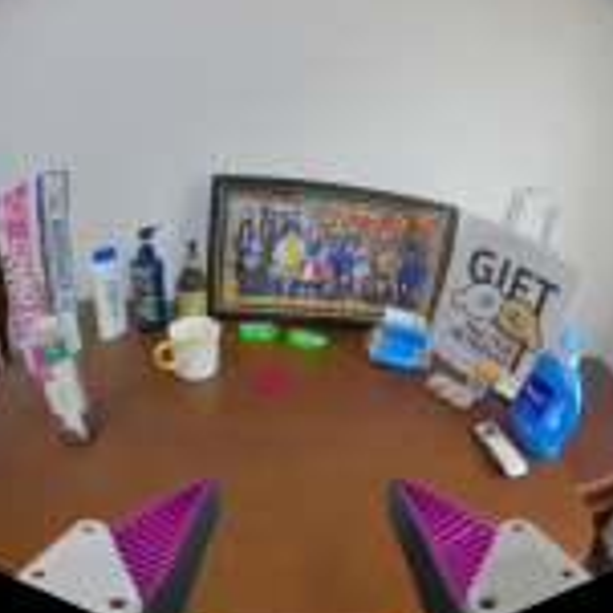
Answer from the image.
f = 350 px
how far away is point column 314, row 241 from point column 200, row 383
Measure in inches. Answer: 16.3
Camera-to-round brown wooden table at column 278, row 464 range in inches? Answer: 18.7
What depth does the camera see the pale cap at column 570, row 343 at in inches? Answer: 19.2
Measure point column 513, row 359 to point column 233, row 363, straight line. Measure in inches. Answer: 23.2
Find a white bottle and give the pixel. Answer: column 107, row 294
Tell me the distance from the viewpoint to the dark-framed group photograph at column 330, row 249. Measure in inches. Answer: 32.8
